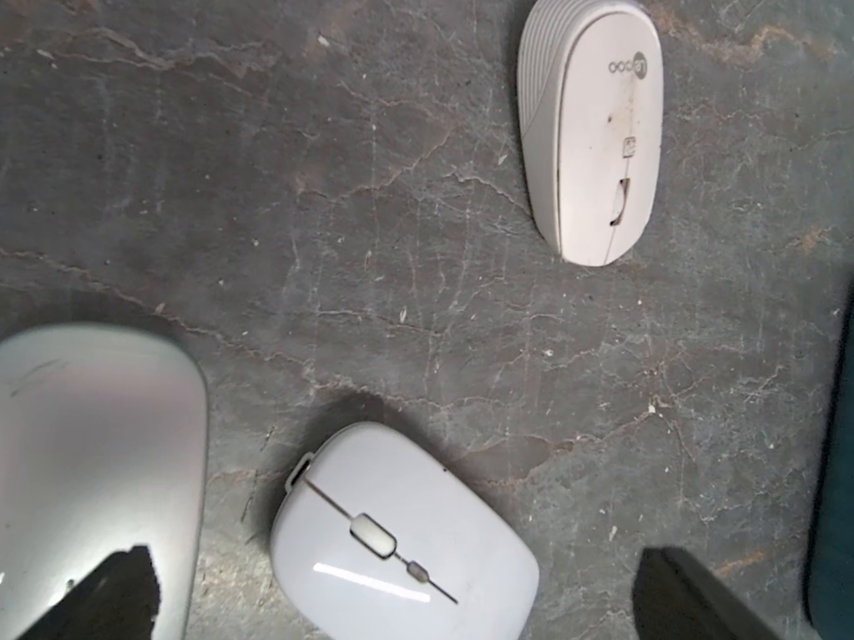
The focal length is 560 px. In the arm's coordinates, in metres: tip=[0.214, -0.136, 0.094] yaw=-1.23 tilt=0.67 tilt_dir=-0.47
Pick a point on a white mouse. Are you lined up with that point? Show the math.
White mouse: at (397, 561)
Going straight down, the gripper lands at: (246, 442)
Error right in the image ≈ 0.038 m
Error up in the image ≈ -0.033 m
Image right, in the arm's axes = (cos(yaw), sin(yaw)) = (cos(-1.23), sin(-1.23)) = (0.334, -0.942)
Image up, in the arm's axes = (-sin(yaw), cos(yaw)) = (0.942, 0.334)
Move = error right × image right + error up × image up = 0.038 × (0.334, -0.942) + (-0.033) × (0.942, 0.334) = (-0.018, -0.047) m
New position = tip + move = (0.214, -0.136) + (-0.018, -0.047) = (0.196, -0.183) m
Length of the move = √((-0.018)² + (-0.047)²) = 0.050 m
Lined up (within 0.02 m)? 0.050 ≥ 0.02, so no
